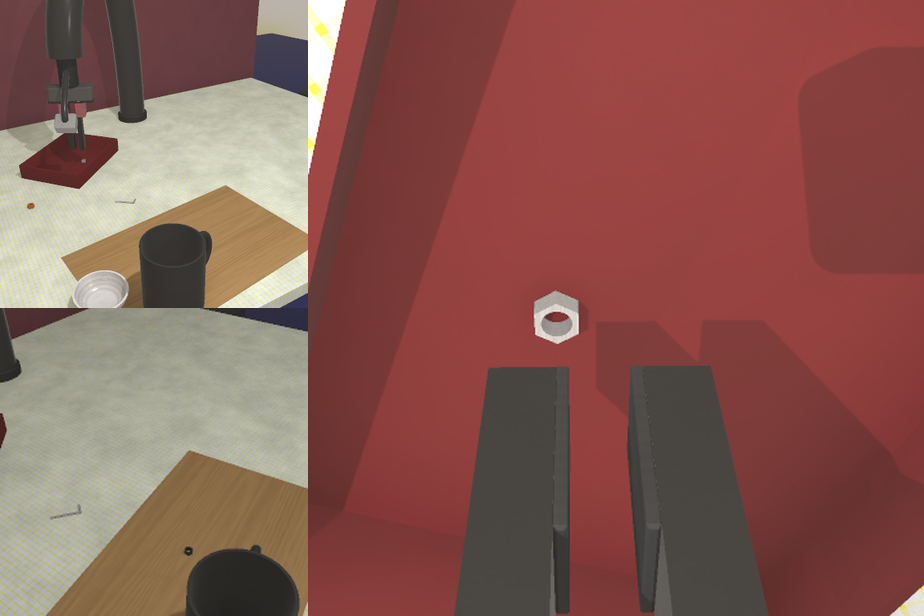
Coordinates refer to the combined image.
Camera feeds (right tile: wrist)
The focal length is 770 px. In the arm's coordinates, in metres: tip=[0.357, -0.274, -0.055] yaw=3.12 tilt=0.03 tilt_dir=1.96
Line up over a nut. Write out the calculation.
Nut: at (556, 329)
Going straight down, the gripper lands at: (590, 268)
Gap right in the picture: about -0.009 m
Gap up in the picture: about -0.014 m
Picture right, in the arm's axes = (cos(yaw), sin(yaw)) = (cos(3.12), sin(3.12)) = (-1.000, 0.022)
Picture up, in the arm's axes = (-sin(yaw), cos(yaw)) = (-0.022, -1.000)
Move = gap right * picture right + gap up * picture up = -0.009 * (-1.000, 0.022) + (-0.014) * (-0.022, -1.000) = (0.009, 0.014) m
Target = tip + move = (0.357, -0.274) + (0.009, 0.014) = (0.366, -0.260) m
Distance to move = sqrt(0.009^2 + 0.014^2) = 0.017 m
Already lined up (within 0.02 m)? 0.017 < 0.02, so yes
